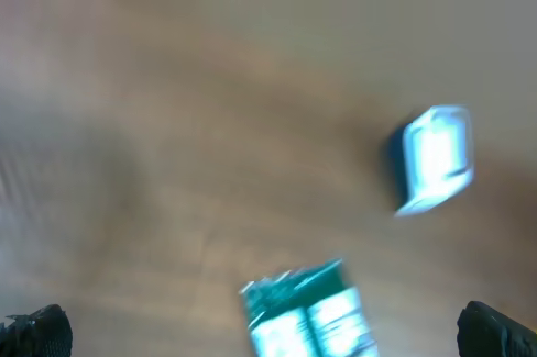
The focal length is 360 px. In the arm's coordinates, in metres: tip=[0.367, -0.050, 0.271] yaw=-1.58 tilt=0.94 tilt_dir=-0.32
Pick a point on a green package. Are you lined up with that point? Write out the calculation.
Green package: at (314, 345)
Going straight down, the gripper lands at: (151, 345)
Gap right in the image ≈ 0.166 m
Gap up in the image ≈ 0.004 m
Image right, in the arm's axes = (cos(yaw), sin(yaw)) = (cos(-1.58), sin(-1.58)) = (-0.009, -1.000)
Image up, in the arm's axes = (-sin(yaw), cos(yaw)) = (1.000, -0.009)
Move = gap right * image right + gap up * image up = 0.166 * (-0.009, -1.000) + 0.004 * (1.000, -0.009) = (0.003, -0.166) m
New position = tip + move = (0.367, -0.050) + (0.003, -0.166) = (0.370, -0.216) m
Distance to move = sqrt(0.003^2 + (-0.166)^2) = 0.166 m
Lined up (within 0.02 m)? 0.166 >= 0.02, so no
